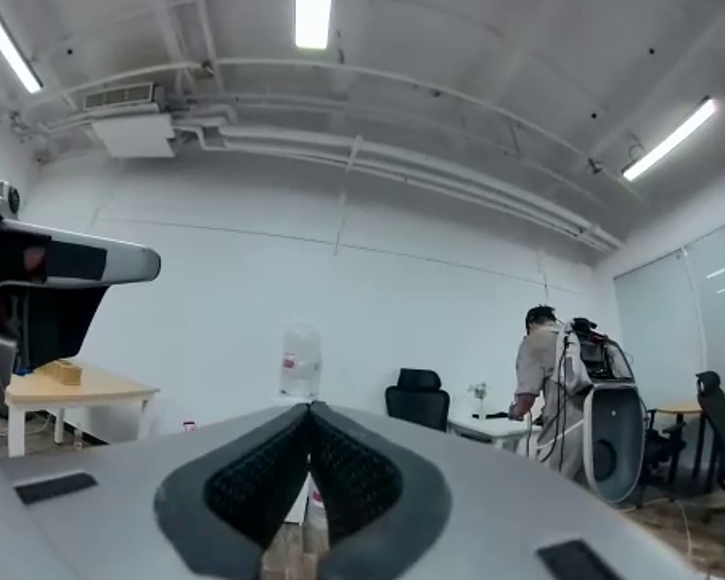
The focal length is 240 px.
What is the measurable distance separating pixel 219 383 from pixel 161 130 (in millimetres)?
2258

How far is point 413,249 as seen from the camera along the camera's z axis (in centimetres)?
231.4

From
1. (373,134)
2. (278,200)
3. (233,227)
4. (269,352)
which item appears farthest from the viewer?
(373,134)

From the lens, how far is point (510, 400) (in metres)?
2.108

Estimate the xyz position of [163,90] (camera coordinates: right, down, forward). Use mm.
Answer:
(-1596, -1717, 1263)

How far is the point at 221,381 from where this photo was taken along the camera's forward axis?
1.541m

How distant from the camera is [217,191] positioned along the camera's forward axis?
1985 mm

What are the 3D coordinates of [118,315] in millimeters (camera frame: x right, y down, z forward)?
(-2011, 229, 1410)

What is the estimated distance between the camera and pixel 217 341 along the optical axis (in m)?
1.616

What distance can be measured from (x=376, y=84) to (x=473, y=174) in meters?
1.329

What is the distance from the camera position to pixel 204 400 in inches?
57.76

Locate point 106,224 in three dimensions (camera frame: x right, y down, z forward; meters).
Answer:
(-2.490, -0.668, 1.563)

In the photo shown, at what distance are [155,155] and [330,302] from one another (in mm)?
2315

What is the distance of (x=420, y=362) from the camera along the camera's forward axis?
78.27 inches

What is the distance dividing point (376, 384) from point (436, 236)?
1531mm

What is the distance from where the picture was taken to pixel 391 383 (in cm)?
187.5

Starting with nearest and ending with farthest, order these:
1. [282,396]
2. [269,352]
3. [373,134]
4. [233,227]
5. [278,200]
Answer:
1. [282,396]
2. [269,352]
3. [233,227]
4. [278,200]
5. [373,134]

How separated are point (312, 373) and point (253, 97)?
2349 mm

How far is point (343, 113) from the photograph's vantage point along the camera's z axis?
1.931m

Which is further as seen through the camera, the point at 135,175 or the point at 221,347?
the point at 135,175

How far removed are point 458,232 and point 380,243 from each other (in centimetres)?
94.2

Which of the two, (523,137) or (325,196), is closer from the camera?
(325,196)

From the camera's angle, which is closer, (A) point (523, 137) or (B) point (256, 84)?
(B) point (256, 84)
